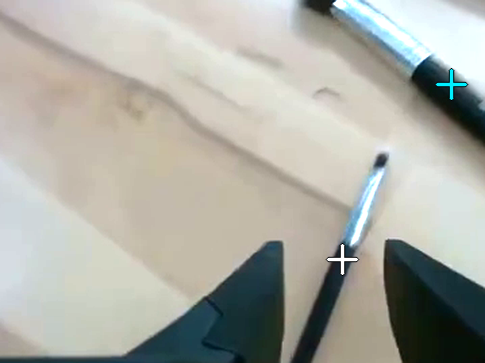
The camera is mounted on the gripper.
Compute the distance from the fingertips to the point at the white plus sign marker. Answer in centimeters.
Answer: 3.9 cm
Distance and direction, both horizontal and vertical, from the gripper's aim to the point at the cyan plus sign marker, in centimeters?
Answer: Right 4.6 cm / up 3.4 cm
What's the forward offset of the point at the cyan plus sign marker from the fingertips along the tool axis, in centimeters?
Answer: 7.2 cm
